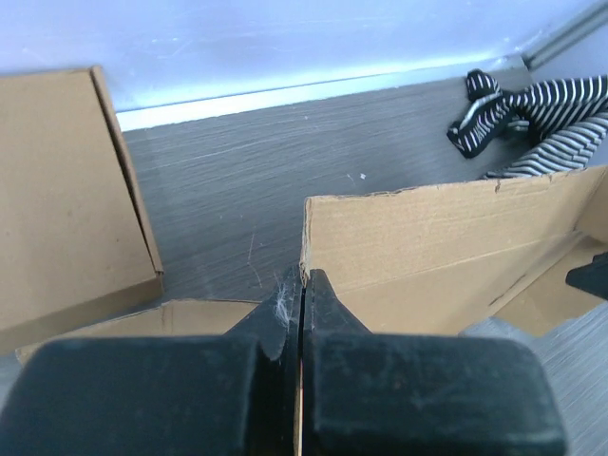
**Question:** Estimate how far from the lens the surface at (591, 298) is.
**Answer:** 0.334 meters.

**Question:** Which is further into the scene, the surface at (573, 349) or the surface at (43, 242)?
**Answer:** The surface at (573, 349).

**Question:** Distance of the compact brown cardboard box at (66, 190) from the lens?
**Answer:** 0.274 meters.

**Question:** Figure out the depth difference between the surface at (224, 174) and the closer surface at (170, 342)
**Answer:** 0.352 meters.

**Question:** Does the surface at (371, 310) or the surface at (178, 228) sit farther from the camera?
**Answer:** The surface at (178, 228).

